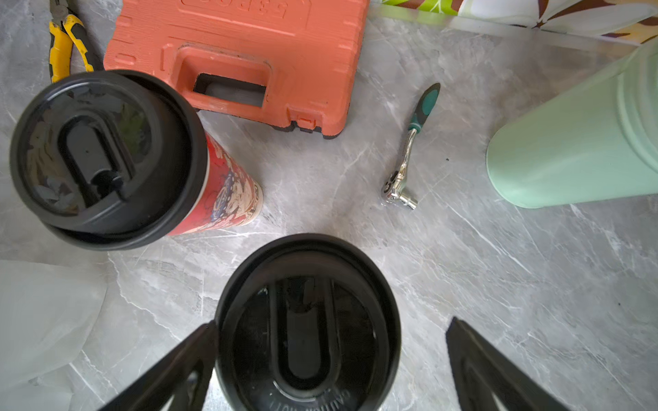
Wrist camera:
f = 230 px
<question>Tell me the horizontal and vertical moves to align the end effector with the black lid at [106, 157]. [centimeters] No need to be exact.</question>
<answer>left by 10, up by 6</answer>
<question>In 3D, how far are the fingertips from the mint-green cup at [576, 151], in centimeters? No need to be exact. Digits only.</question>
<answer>24</answer>
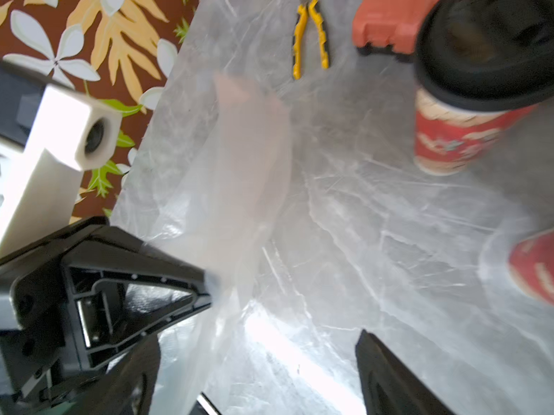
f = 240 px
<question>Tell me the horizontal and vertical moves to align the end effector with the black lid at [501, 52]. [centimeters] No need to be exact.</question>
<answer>right by 13, up by 10</answer>
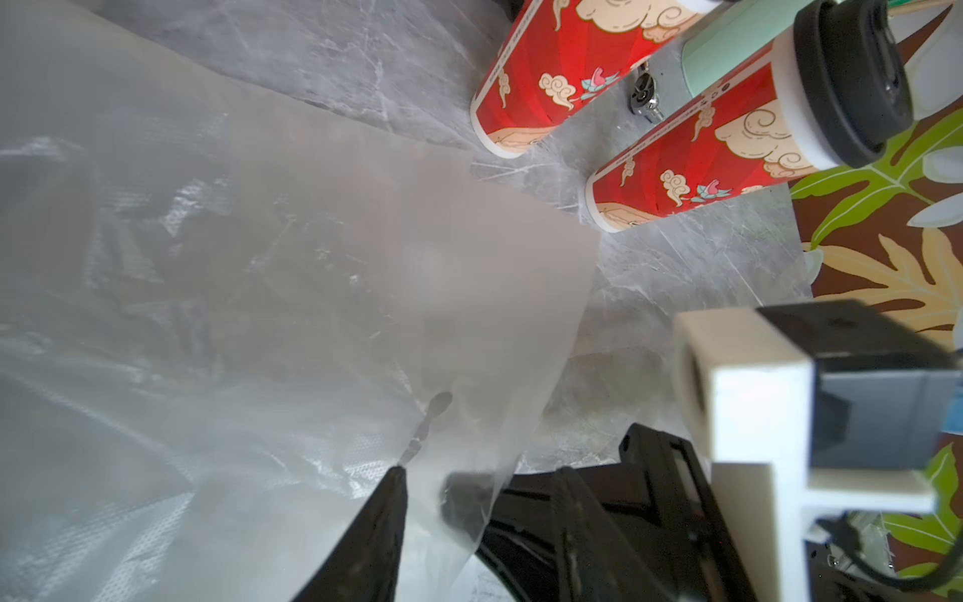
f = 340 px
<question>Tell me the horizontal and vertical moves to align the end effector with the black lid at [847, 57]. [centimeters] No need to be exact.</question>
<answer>right by 18, up by 11</answer>
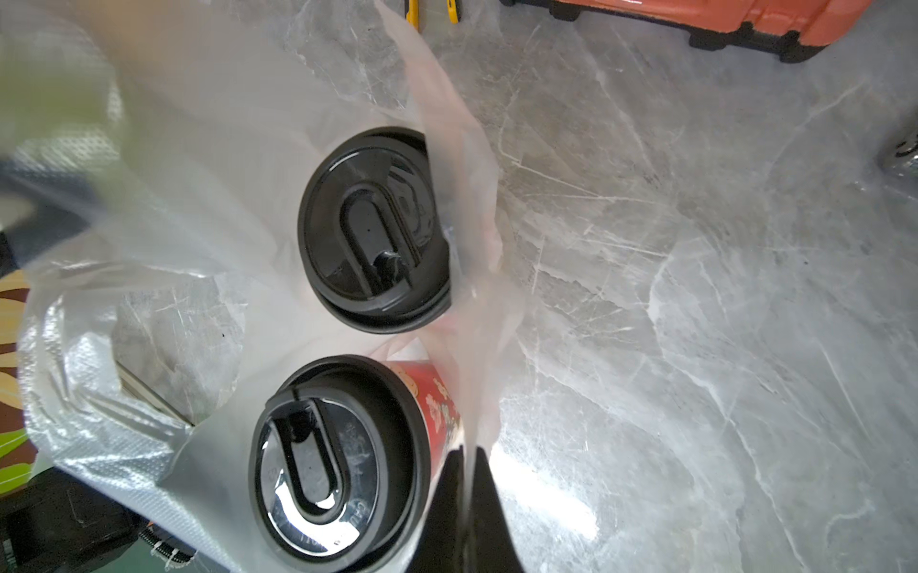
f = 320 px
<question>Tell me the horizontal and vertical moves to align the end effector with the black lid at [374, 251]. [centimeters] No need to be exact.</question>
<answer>left by 4, up by 4</answer>
